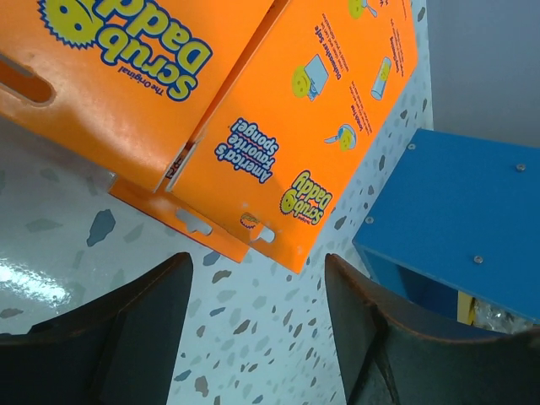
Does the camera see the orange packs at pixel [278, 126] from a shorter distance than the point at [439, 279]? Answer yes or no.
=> Yes
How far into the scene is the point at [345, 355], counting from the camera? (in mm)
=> I'd estimate 110 millimeters.
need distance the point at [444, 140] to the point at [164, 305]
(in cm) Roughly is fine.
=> About 45 centimeters, straight-line.
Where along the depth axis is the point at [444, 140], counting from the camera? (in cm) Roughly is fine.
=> Close to 45 centimeters.
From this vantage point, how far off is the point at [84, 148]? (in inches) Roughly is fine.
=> About 3 inches from the camera.
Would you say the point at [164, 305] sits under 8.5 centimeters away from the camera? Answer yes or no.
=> No
